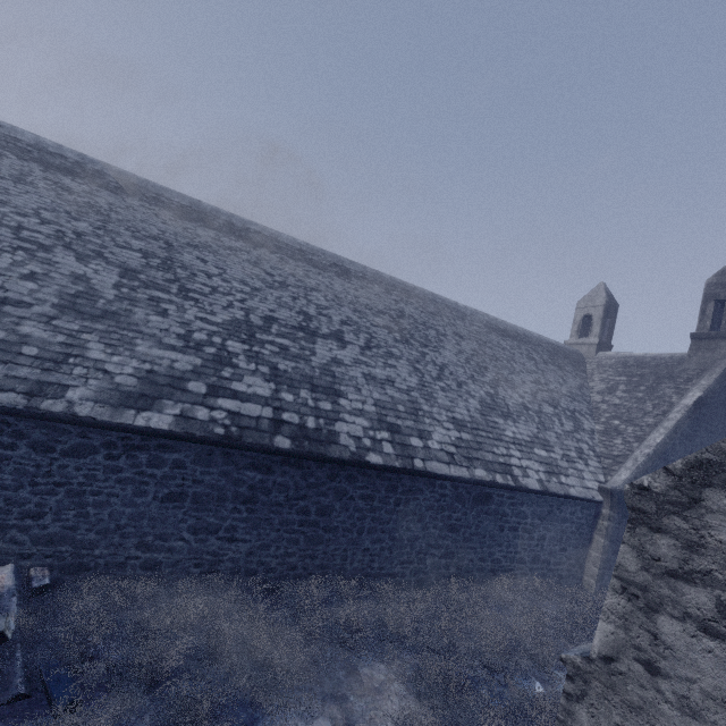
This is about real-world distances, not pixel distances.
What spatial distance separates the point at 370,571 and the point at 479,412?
17.8 feet

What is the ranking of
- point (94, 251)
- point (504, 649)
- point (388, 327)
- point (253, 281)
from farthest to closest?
point (388, 327), point (253, 281), point (94, 251), point (504, 649)

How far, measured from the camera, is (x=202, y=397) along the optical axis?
6.89 meters

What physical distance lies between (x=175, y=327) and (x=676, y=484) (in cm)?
854

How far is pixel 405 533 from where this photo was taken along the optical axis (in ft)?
27.2

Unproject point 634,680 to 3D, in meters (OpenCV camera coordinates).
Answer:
(2.51, 2.93, 3.36)

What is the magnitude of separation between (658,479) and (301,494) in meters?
5.77

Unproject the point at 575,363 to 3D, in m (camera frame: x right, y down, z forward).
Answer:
(10.56, 0.03, 18.02)

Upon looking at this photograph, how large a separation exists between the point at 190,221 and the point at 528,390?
1299 centimetres

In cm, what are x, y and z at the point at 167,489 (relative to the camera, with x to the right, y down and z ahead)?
(-341, 220, 633)

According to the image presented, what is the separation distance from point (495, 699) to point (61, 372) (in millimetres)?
8419

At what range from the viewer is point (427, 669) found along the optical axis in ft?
18.9

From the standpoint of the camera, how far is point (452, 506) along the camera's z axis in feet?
28.8

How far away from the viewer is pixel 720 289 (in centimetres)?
1448

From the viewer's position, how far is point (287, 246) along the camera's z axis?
13102 millimetres

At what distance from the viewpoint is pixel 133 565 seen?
6168 millimetres

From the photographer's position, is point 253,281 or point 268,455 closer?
point 268,455

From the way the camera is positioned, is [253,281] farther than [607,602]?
Yes

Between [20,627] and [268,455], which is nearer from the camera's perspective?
[20,627]

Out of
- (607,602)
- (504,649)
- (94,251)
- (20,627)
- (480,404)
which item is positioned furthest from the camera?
(480,404)

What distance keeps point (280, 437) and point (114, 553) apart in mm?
3239

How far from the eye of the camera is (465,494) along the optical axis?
895cm

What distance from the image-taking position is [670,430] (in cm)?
1196
